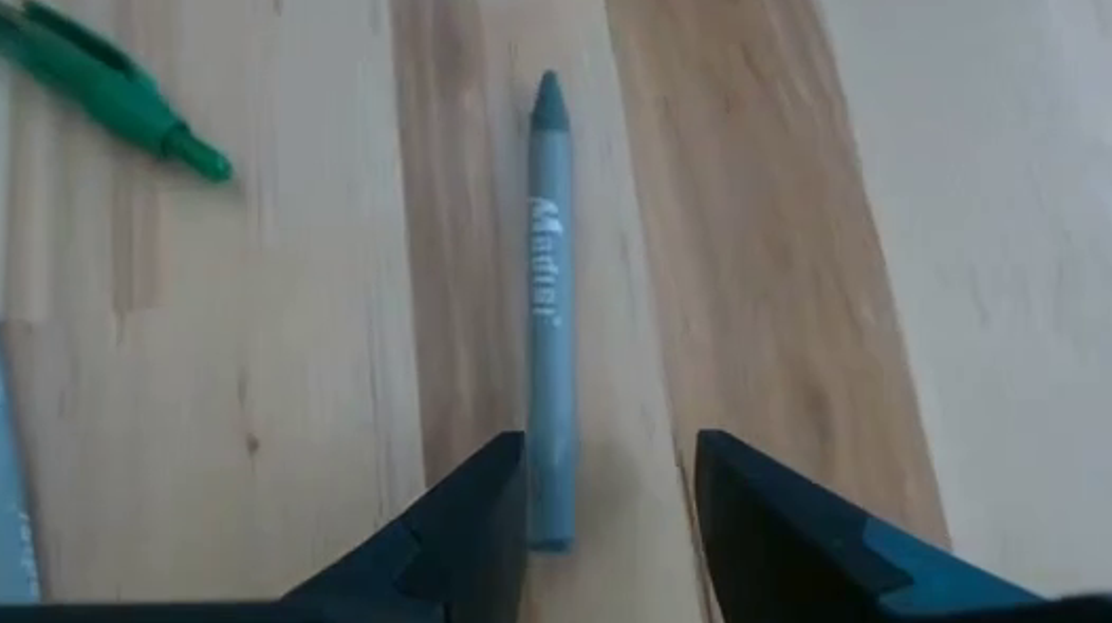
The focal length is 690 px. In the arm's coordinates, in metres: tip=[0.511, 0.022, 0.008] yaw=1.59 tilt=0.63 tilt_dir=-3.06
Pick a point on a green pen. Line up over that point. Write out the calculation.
Green pen: pixel (66, 64)
Going straight down, the gripper lands at: (617, 462)
Gap right in the image ~ -0.105 m
Gap up in the image ~ 0.074 m
Image right, in the arm's axes = (cos(yaw), sin(yaw)) = (cos(1.59), sin(1.59)) = (-0.019, 1.000)
Image up, in the arm's axes = (-sin(yaw), cos(yaw)) = (-1.000, -0.019)
Move = gap right * image right + gap up * image up = -0.105 * (-0.019, 1.000) + 0.074 * (-1.000, -0.019) = (-0.072, -0.106) m
New position = tip + move = (0.511, 0.022) + (-0.072, -0.106) = (0.439, -0.084) m
Length of the move = sqrt((-0.072)**2 + (-0.106)**2) = 0.128 m
Lined up to begin with (within 0.02 m)? 0.128 >= 0.02, so no
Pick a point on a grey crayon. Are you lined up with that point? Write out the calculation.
Grey crayon: pixel (546, 307)
Going straight down, the gripper lands at: (617, 462)
Gap right in the image ~ -0.012 m
Gap up in the image ~ 0.027 m
Image right, in the arm's axes = (cos(yaw), sin(yaw)) = (cos(1.59), sin(1.59)) = (-0.019, 1.000)
Image up, in the arm's axes = (-sin(yaw), cos(yaw)) = (-1.000, -0.019)
Move = gap right * image right + gap up * image up = -0.012 * (-0.019, 1.000) + 0.027 * (-1.000, -0.019) = (-0.027, -0.013) m
New position = tip + move = (0.511, 0.022) + (-0.027, -0.013) = (0.484, 0.009) m
Length of the move = sqrt((-0.027)**2 + (-0.013)**2) = 0.030 m
Lined up (within 0.02 m)? 0.030 >= 0.02, so no
